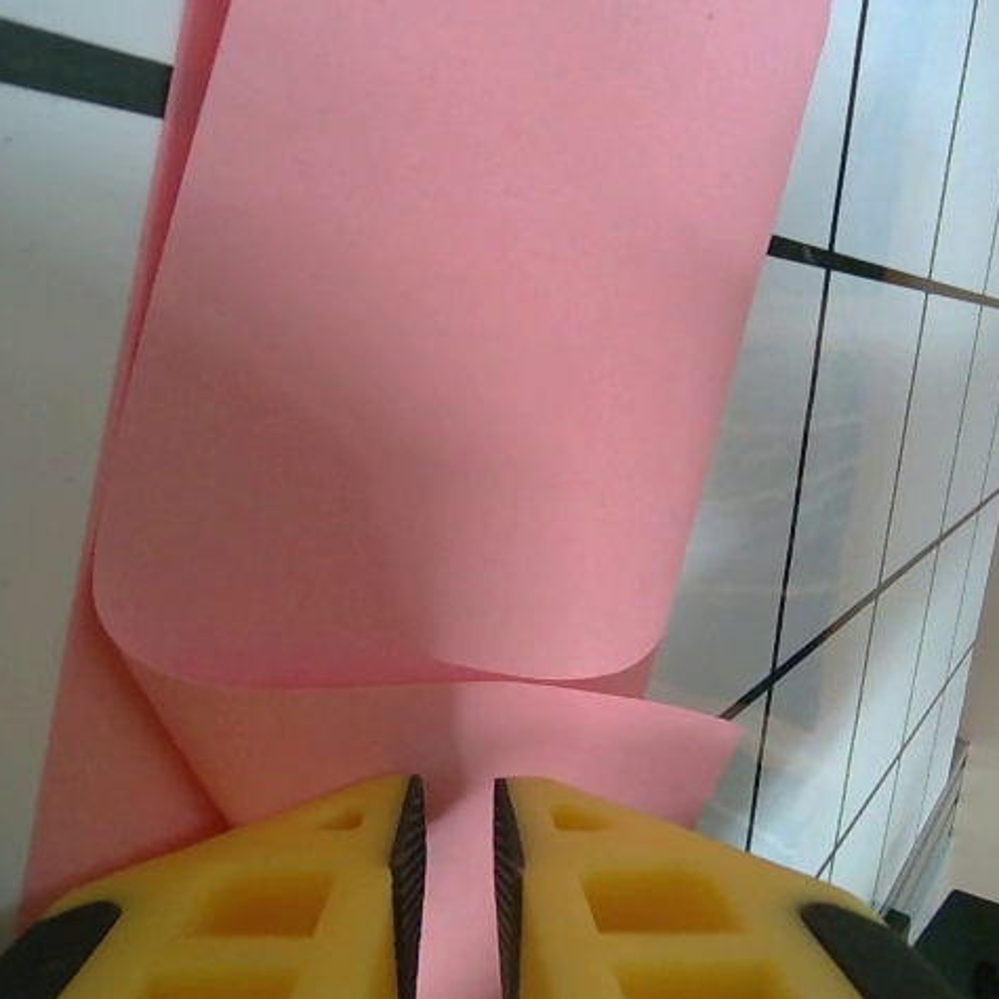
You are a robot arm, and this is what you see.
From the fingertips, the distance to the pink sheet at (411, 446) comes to 41 mm.
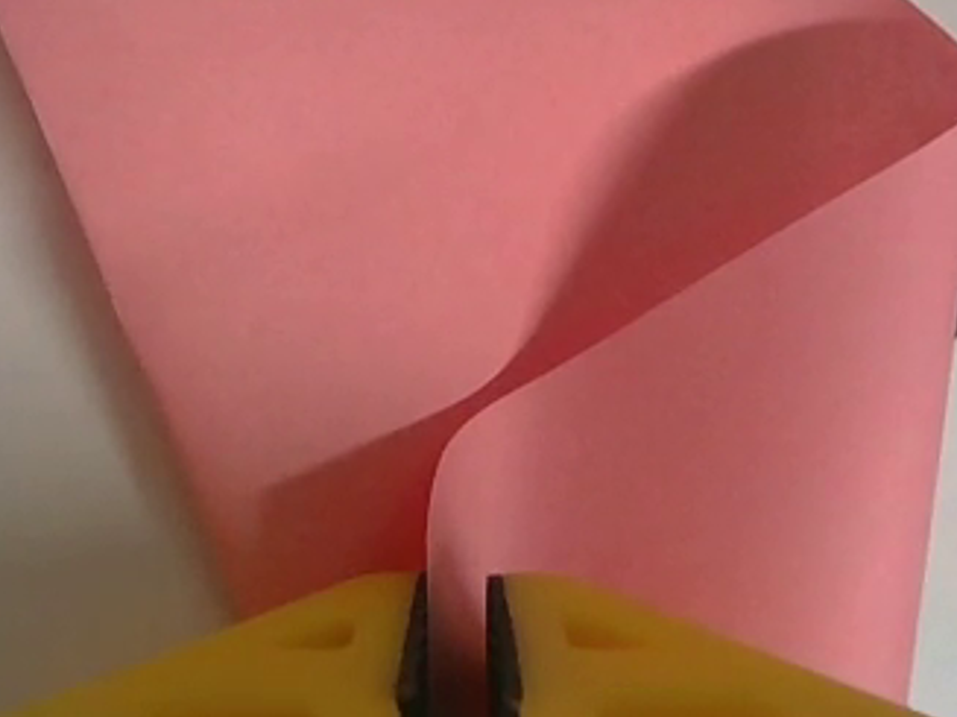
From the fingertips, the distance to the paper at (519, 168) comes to 41 mm.
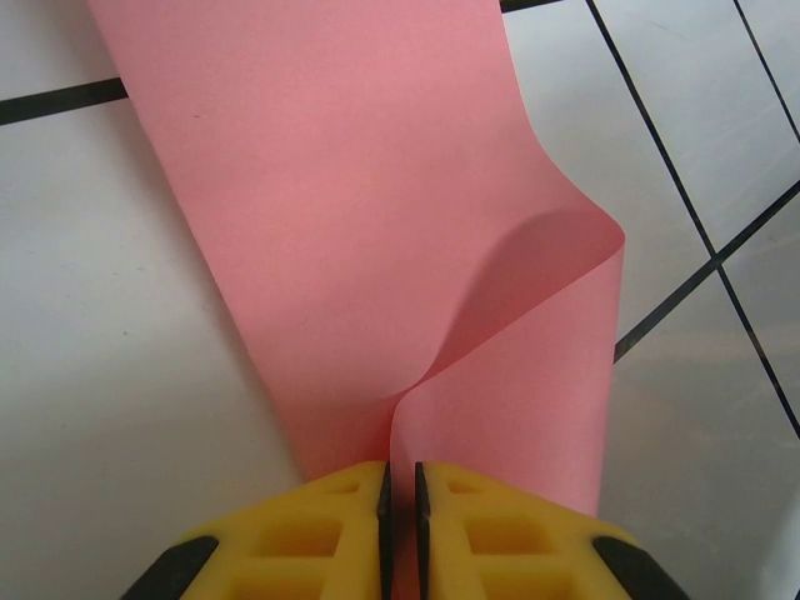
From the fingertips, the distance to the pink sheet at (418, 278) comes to 42 mm.
